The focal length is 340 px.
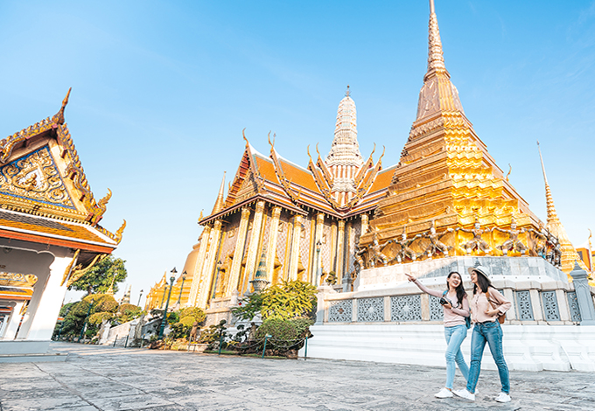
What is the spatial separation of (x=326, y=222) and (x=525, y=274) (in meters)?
13.4

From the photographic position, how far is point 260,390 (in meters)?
2.76

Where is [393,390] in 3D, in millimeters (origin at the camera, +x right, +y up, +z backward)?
(805, -1555, -2871)

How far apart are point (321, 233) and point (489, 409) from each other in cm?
1794

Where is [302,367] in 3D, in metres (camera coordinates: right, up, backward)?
(0.07, -2.38, -5.01)

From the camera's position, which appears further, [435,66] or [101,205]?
[435,66]

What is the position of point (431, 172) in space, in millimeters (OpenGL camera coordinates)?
(4554, 1113, -11586)

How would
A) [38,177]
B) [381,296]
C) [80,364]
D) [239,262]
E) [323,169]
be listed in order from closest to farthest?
[80,364], [38,177], [381,296], [239,262], [323,169]

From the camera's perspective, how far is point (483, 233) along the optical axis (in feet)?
30.8

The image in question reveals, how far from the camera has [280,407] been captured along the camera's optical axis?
2113 millimetres

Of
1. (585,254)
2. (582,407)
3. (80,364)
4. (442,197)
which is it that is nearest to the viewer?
(582,407)

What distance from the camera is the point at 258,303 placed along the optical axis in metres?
11.3

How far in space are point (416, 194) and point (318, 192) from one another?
1123 centimetres

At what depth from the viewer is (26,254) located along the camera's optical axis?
7.54 metres

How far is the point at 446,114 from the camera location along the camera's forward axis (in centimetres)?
1341

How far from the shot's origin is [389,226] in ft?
37.6

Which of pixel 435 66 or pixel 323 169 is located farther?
pixel 323 169

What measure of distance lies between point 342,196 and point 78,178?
58.0ft

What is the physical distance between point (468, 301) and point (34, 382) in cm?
376

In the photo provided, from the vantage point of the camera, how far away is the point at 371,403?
228cm

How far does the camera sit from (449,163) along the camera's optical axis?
447 inches

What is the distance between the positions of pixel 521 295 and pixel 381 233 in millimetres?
4853

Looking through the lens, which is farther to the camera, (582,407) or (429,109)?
(429,109)
